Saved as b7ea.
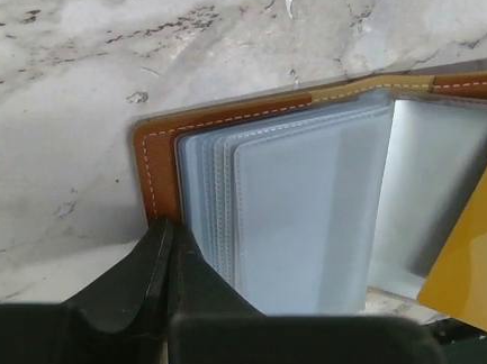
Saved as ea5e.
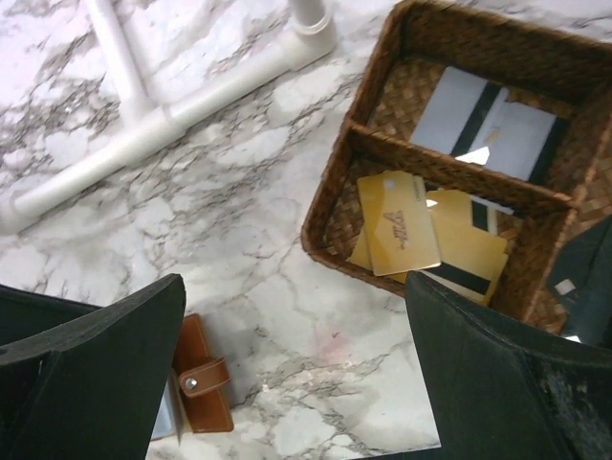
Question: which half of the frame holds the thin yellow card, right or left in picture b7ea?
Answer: right

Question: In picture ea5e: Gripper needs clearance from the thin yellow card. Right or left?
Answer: left

